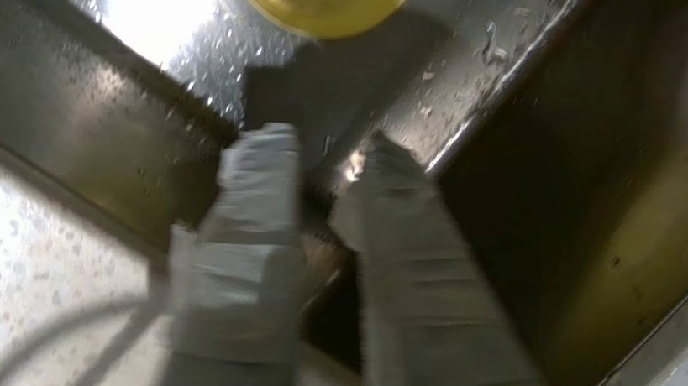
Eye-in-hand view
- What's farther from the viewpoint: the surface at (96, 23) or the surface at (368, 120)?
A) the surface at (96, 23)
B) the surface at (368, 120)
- B
